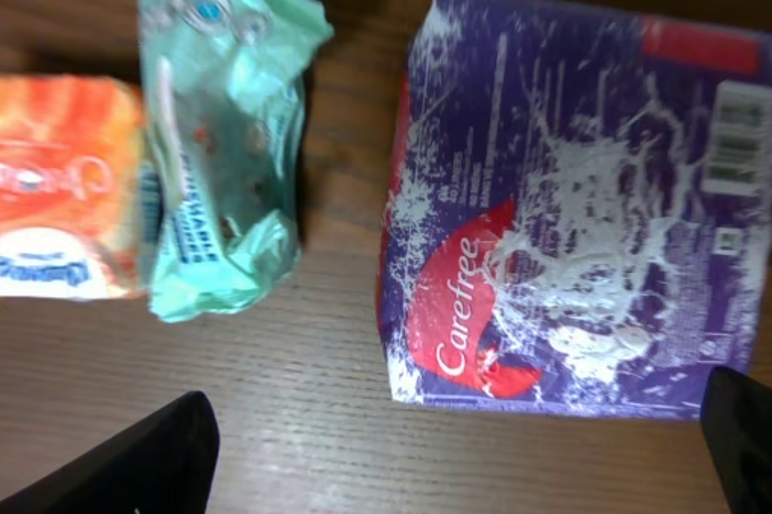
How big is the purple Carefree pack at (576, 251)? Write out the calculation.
Real size ≈ 12.2 cm
Edge pixels: (552, 413), (612, 10)
Size in pixels = sqrt((612 - 552)^2 + (413 - 10)^2) = 407 px
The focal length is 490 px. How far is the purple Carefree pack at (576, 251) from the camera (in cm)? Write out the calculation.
Distance from the camera = focal length * real size / size in pixels = 490 * 12.2 / 407 = 14.7 cm
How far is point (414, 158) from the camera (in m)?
0.140
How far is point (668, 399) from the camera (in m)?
0.157
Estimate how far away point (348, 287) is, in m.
0.195
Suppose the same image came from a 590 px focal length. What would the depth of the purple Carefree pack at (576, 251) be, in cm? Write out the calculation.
Distance from the camera = focal length * real size / size in pixels = 590 * 12.2 / 407 = 17.7 cm
